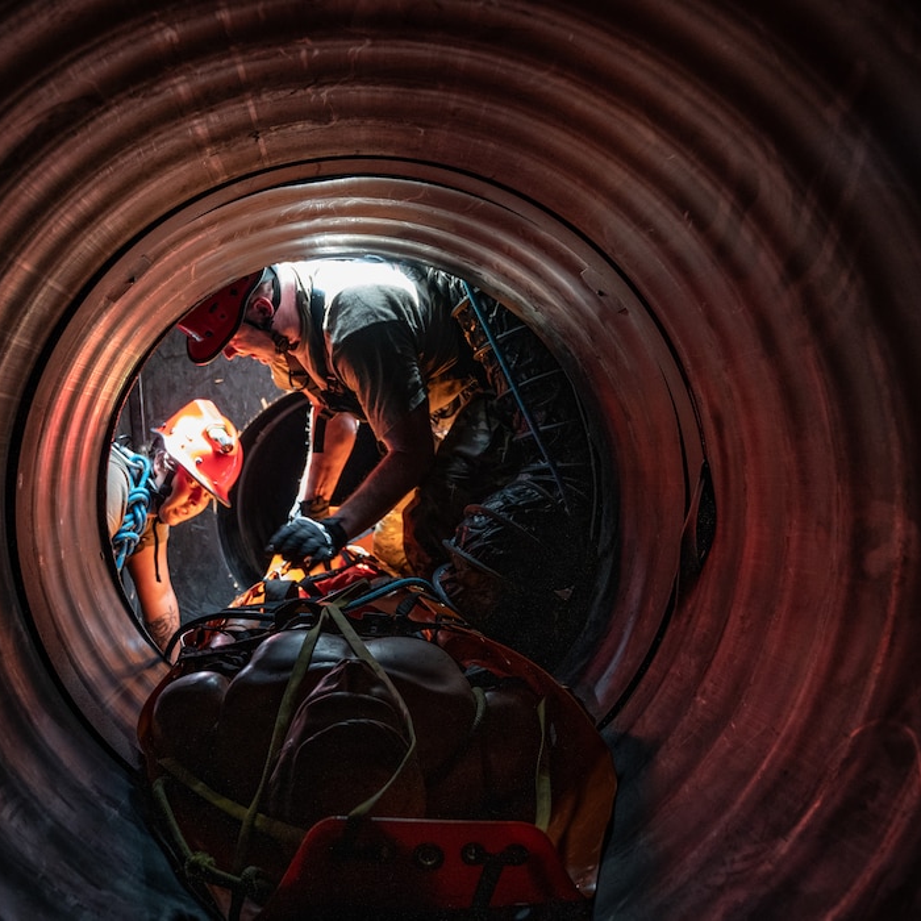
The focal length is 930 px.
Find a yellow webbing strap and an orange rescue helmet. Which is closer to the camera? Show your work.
Yellow webbing strap: pixel (278, 733), depth: about 117.7 cm
Orange rescue helmet: pixel (205, 446), depth: about 234.2 cm
Compare the depths: 117.7 < 234.2
Closer: yellow webbing strap
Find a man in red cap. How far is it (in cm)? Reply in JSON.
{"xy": [375, 384], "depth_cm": 202.1}
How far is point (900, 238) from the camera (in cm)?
85.3
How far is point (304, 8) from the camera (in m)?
0.982
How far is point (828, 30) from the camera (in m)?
0.846
